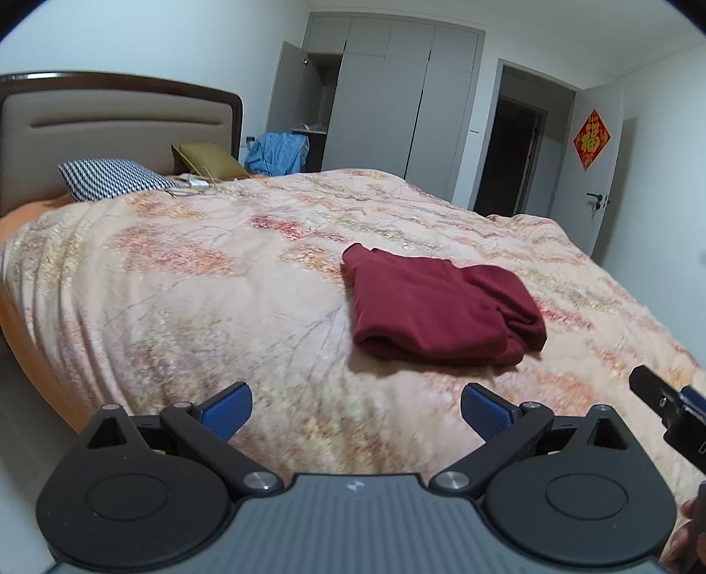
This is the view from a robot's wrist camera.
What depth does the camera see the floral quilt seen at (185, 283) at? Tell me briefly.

Looks like 15.1 inches.

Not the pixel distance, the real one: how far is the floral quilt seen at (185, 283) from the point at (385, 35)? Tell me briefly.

Approximately 131.7 inches.

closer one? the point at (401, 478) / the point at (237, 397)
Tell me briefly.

Pretty sure it's the point at (401, 478).

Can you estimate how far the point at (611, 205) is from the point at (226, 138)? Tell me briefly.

Close to 124.8 inches.

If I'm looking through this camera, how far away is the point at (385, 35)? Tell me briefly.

It's roughly 94.4 inches from the lens.

